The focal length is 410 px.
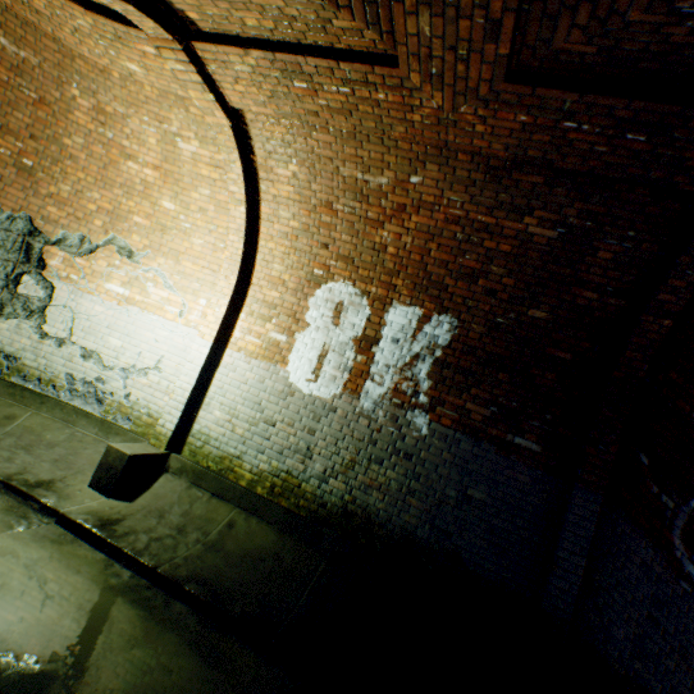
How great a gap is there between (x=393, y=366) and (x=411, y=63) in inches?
131

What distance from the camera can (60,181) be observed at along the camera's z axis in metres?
5.90

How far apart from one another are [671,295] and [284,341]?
14.4 ft

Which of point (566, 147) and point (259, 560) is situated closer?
point (566, 147)

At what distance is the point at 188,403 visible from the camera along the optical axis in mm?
5698

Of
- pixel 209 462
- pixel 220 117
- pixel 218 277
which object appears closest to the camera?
pixel 220 117

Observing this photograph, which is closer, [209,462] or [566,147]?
[566,147]

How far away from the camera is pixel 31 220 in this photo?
5.96m

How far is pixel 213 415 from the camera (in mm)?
5734

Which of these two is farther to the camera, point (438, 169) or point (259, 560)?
point (259, 560)

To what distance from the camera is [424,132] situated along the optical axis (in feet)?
12.1

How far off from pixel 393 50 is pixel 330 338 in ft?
11.0

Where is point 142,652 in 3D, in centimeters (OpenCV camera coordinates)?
(-147, 219, 308)

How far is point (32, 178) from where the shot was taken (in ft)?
19.1

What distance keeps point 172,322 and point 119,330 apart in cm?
81

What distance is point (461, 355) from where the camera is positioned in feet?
16.6

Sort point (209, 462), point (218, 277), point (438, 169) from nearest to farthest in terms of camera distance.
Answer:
point (438, 169), point (209, 462), point (218, 277)

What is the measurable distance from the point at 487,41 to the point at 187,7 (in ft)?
8.39

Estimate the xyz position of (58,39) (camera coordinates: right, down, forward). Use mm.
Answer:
(-3230, -3455, 4408)

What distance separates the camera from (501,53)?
8.81 ft

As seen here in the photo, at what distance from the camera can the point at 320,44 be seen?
329 centimetres

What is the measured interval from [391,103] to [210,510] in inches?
192

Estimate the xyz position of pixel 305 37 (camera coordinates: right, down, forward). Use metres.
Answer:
(-0.34, -2.58, 3.27)
